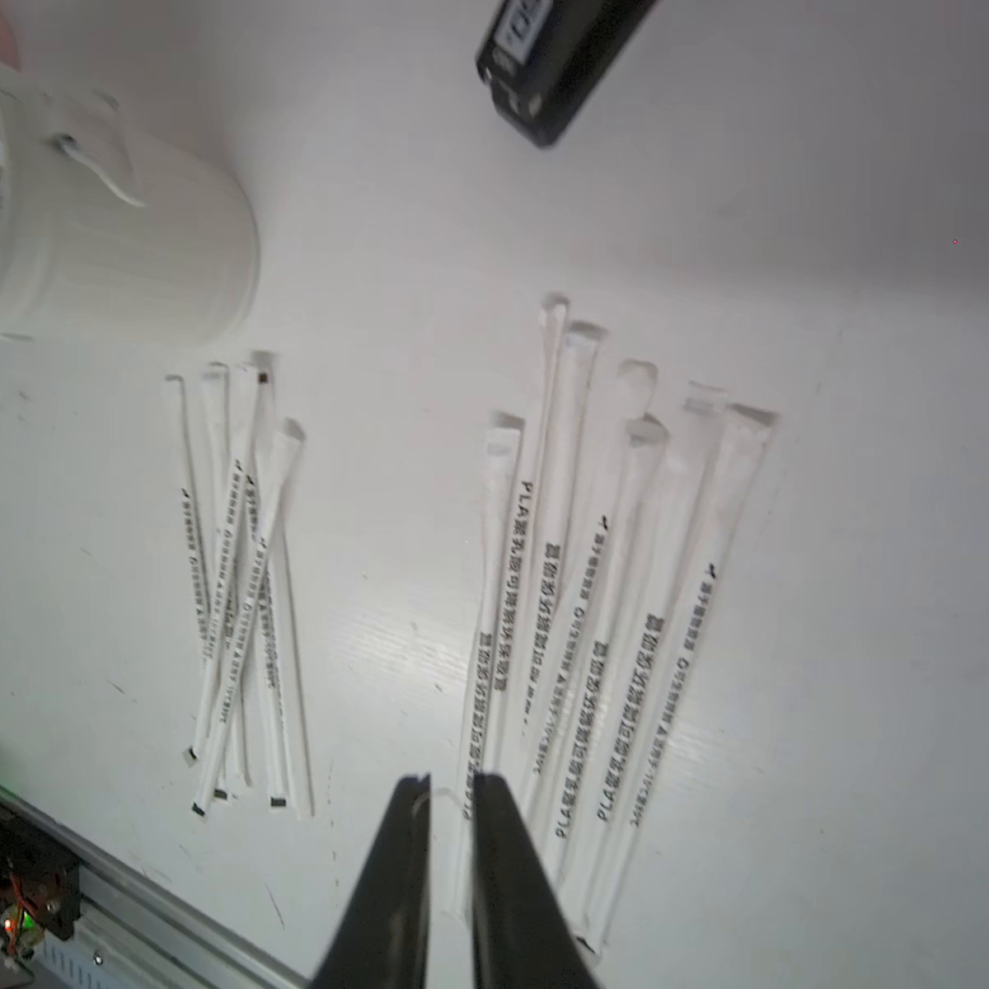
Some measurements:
The approach depth from the fingertips to the black stapler near <560, 60> is about 17 centimeters.
Compared with the fingertips, the storage container near <124, 247> sits off to the side by 13 centimeters to the left.
Getting the TCP in line with the black stapler near <560, 60> takes 4 centimeters to the right and 13 centimeters up.
Along where the gripper points, the separation between its tips and the storage container near <124, 247> is 17 centimeters.
